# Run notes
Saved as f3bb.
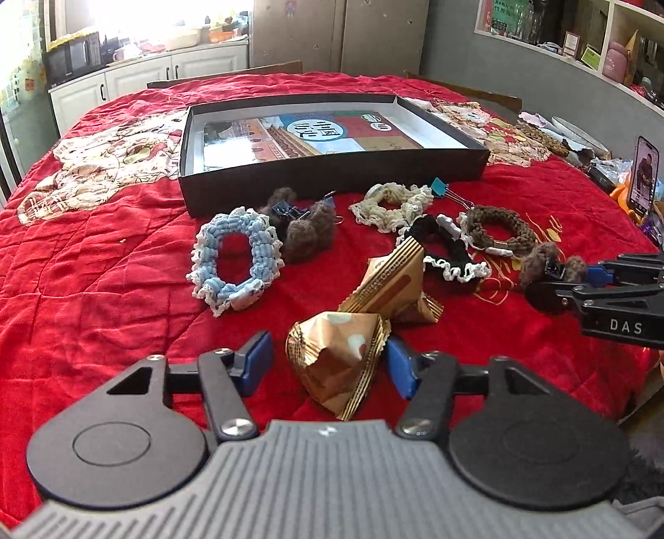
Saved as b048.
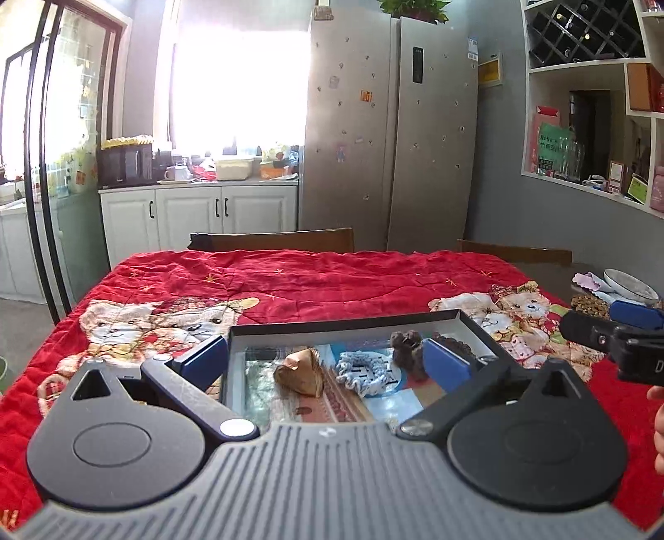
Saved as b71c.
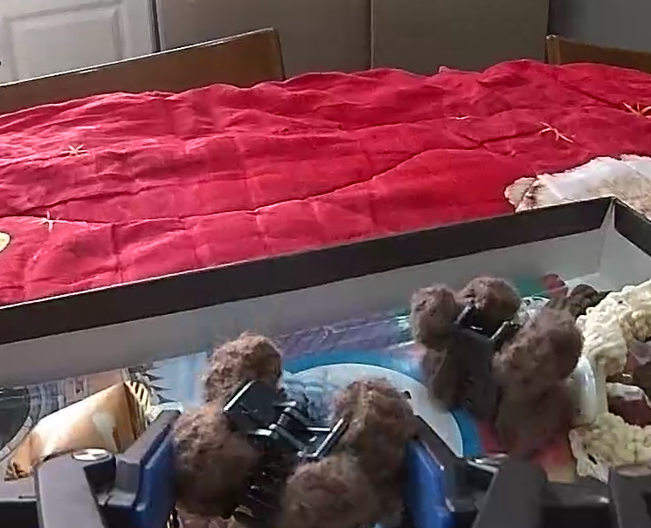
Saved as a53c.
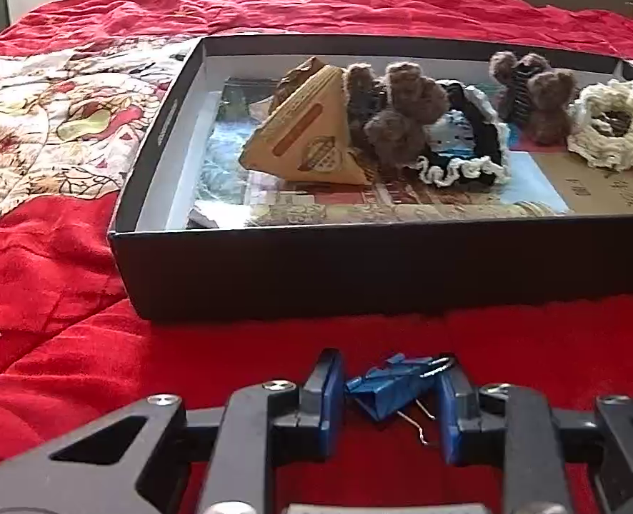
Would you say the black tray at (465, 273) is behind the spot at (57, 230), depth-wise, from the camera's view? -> no
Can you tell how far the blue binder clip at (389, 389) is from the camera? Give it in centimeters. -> Maybe 14.1 cm.
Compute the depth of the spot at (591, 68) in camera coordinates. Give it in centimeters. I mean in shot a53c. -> Its depth is about 35.3 cm.
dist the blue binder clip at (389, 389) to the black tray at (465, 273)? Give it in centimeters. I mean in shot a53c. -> Around 6.3 cm.
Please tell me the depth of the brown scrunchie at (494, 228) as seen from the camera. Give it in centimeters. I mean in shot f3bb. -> Somewhere near 25.7 cm.
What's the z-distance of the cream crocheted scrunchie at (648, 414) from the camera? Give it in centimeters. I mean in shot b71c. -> Roughly 19.8 cm.
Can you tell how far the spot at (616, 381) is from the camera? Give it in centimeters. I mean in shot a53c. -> It's roughly 16.6 cm from the lens.
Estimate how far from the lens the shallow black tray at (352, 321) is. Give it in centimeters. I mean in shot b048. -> The camera is 39.1 cm from the shallow black tray at (352, 321).
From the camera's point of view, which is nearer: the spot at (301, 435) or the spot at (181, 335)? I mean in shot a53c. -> The spot at (301, 435) is nearer the lens.
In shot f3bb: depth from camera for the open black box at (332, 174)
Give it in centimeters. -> Its depth is about 25.7 cm.
